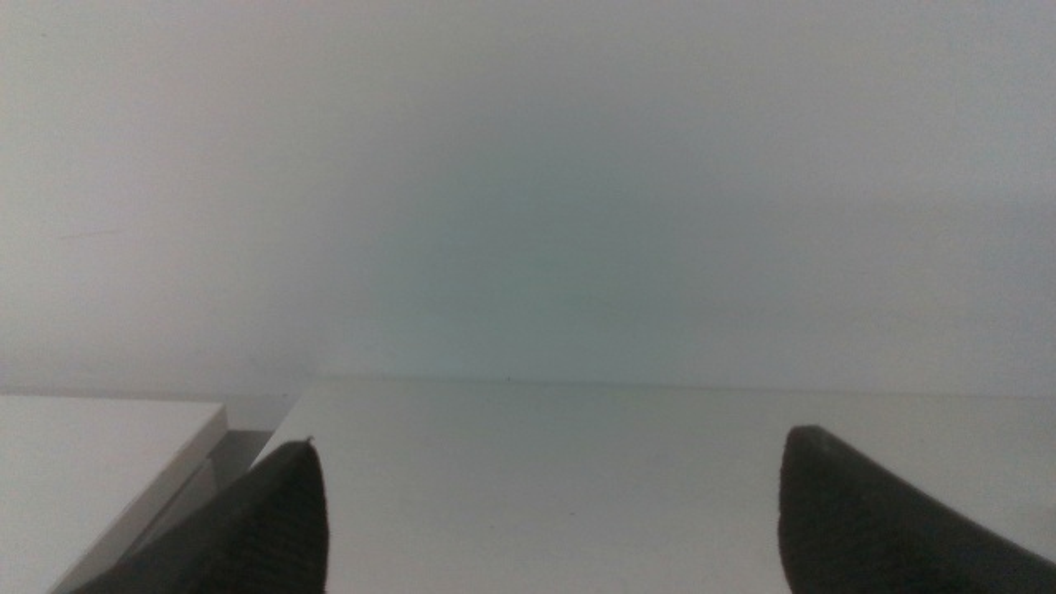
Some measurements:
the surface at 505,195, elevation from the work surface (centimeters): 16.9
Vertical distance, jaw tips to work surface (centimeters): 21.8
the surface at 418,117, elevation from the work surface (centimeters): 23.0
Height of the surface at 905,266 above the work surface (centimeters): 11.8
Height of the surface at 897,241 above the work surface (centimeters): 13.9
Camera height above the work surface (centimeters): 28.3
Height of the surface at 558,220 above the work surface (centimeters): 14.9
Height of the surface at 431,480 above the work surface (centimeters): 0.0
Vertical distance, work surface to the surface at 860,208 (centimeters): 16.5
